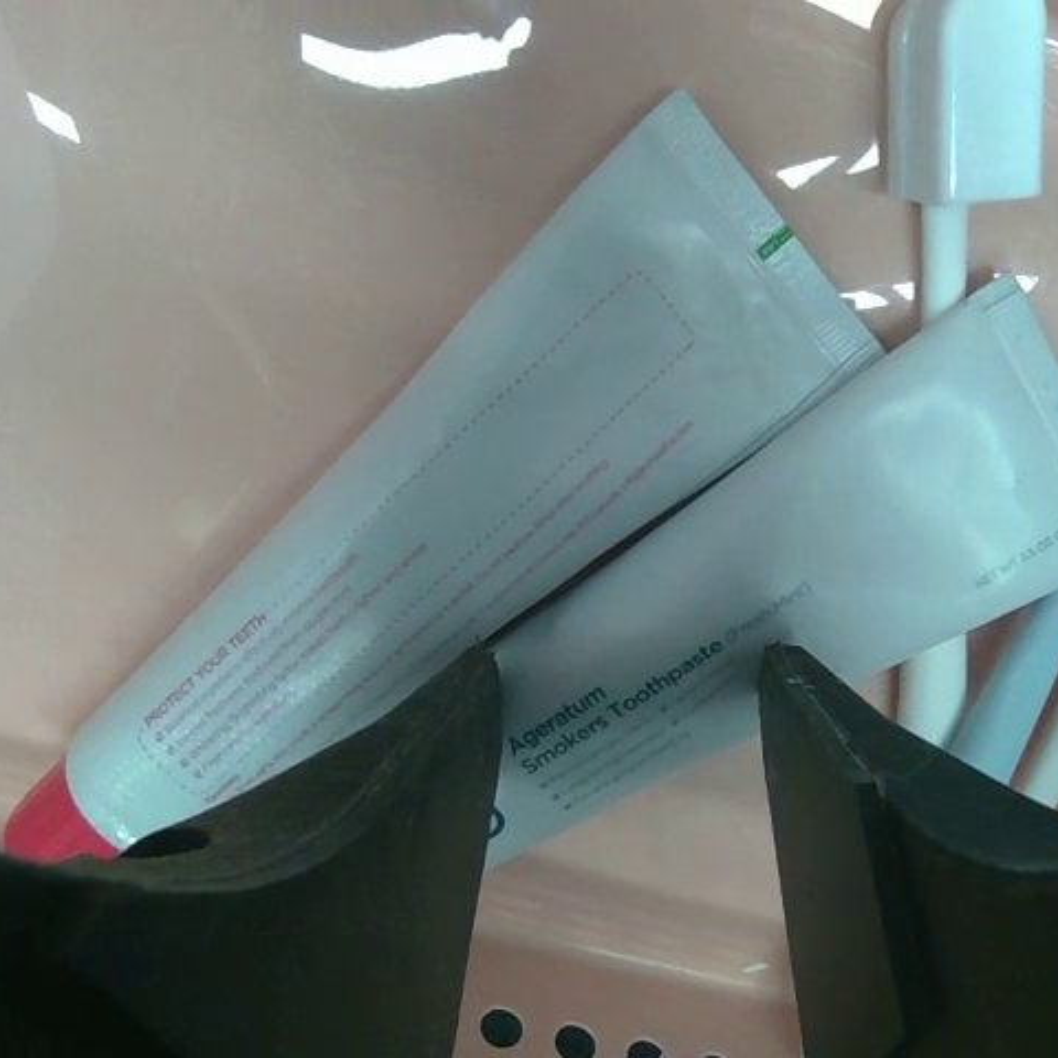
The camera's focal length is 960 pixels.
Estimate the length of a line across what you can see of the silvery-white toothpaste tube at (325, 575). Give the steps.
Physical size: about 15.8 cm
Edge pixels: (7, 826), (781, 219)
Apparent size = sqrt((781 - 7)^2 + (826 - 219)^2) = 984 px
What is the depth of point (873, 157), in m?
0.14
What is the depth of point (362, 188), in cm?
13.8
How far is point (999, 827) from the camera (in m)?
0.07
